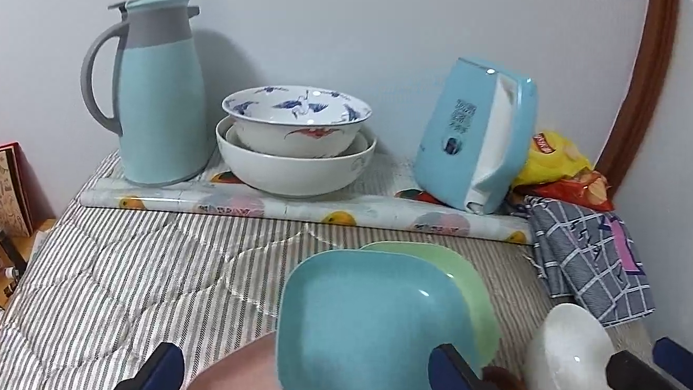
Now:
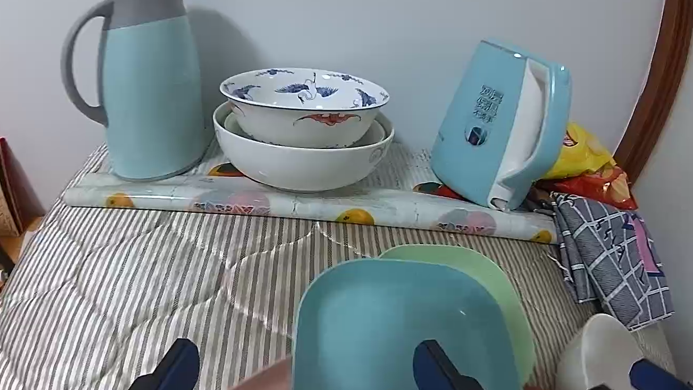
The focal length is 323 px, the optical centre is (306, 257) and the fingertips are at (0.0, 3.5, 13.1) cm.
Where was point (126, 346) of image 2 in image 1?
[136, 325]
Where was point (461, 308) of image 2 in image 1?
[426, 293]
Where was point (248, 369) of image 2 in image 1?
[242, 343]
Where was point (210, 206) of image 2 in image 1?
[212, 208]
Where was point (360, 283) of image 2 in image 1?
[335, 271]
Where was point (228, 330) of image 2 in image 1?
[226, 312]
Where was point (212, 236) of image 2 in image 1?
[214, 234]
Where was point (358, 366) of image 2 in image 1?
[335, 339]
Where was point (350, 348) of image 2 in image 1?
[328, 324]
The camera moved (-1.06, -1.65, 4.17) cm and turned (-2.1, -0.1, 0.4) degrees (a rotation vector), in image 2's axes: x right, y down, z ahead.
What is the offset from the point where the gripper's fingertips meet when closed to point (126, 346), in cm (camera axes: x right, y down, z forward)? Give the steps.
Same point in image 1: (136, 325)
Lens distortion: too large to triangulate
Depth ≈ 21.7 cm
Right of the camera ≈ -14.0 cm
Down from the camera ≈ 6.9 cm
From the fingertips = (right, down, depth) − fingertips = (-14.0, 6.9, 21.7) − (0.0, 3.5, 13.1) = (-14.0, 3.4, 8.6) cm
Would closing now pinch that exact spot? no
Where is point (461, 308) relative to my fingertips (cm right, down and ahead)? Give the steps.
Same point in image 1: (426, 293)
Lens distortion: too large to triangulate
Depth ≈ 20.5 cm
Right of the camera ≈ 10.8 cm
Down from the camera ≈ 3.5 cm
From the fingertips = (right, down, depth) − fingertips = (10.8, 3.5, 20.5) − (0.0, 3.5, 13.1) = (10.8, 0.0, 7.4) cm
Would closing now pinch that exact spot? no
